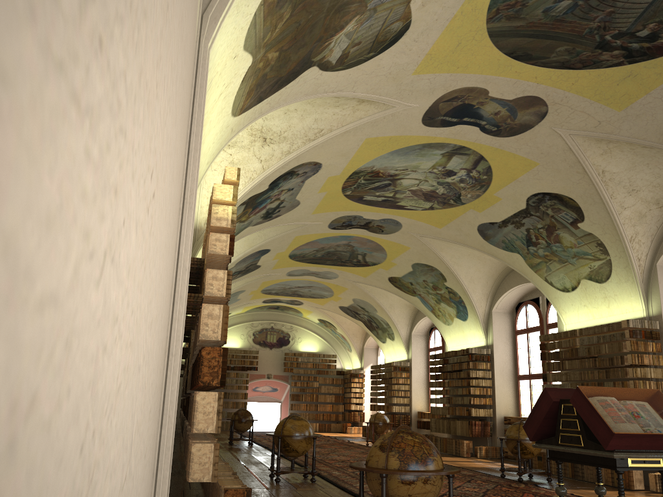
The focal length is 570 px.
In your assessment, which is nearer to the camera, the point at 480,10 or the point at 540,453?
the point at 480,10

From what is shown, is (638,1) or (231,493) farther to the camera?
(638,1)

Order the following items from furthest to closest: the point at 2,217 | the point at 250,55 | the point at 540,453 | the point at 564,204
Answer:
the point at 540,453, the point at 564,204, the point at 250,55, the point at 2,217

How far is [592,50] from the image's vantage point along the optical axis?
9.51 metres

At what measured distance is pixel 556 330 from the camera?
19151mm

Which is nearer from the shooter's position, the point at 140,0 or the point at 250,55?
the point at 140,0

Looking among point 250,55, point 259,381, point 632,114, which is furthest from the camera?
point 259,381

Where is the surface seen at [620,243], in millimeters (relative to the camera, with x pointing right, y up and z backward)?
(7085, 400, -14070)

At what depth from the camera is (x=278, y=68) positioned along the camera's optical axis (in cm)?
712

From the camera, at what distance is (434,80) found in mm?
10268

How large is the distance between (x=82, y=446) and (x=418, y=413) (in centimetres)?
2847

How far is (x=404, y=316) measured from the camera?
28.6 m

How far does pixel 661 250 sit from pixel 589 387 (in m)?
8.48

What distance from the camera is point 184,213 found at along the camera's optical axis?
3.89 m

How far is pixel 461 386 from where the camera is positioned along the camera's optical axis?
2197cm

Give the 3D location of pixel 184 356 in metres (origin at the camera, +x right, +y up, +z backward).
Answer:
(-4.56, -3.00, -17.77)

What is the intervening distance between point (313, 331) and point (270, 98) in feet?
101

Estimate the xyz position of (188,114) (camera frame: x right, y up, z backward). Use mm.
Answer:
(-980, 996, -3940)

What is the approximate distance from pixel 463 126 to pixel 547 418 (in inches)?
262

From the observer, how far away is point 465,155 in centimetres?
1361

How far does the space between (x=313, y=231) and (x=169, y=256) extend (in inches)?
650

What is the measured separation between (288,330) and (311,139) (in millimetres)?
27131

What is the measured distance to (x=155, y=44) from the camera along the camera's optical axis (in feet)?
3.64
